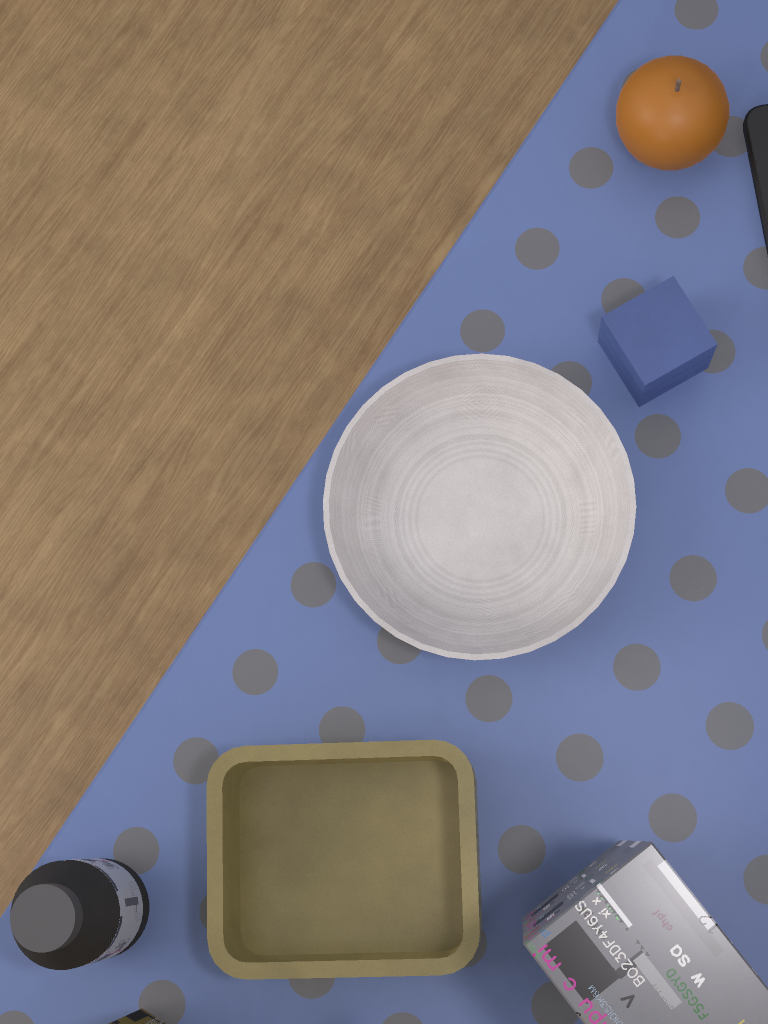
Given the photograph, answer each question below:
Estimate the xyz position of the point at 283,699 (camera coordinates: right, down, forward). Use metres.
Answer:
(-0.052, 0.098, 0.840)

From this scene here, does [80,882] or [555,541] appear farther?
[555,541]

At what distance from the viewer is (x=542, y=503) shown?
33.27 inches

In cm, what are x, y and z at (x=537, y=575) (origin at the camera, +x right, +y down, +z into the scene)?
(8.0, 3.3, 83.7)

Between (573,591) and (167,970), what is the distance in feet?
0.927

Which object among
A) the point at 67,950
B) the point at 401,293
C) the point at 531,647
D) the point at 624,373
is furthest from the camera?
the point at 401,293

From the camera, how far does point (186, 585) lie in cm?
175.9

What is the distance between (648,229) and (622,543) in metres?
0.186

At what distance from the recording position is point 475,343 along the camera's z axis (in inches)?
34.24

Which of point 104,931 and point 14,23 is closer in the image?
point 104,931

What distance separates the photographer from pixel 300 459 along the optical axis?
1777 mm

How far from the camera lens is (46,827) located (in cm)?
171.9

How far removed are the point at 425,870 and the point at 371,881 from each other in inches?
1.10

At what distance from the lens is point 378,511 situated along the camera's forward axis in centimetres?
84.4

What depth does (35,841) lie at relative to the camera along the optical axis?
1.717 meters

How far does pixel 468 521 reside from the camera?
2.778ft

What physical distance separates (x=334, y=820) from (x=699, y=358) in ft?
0.989
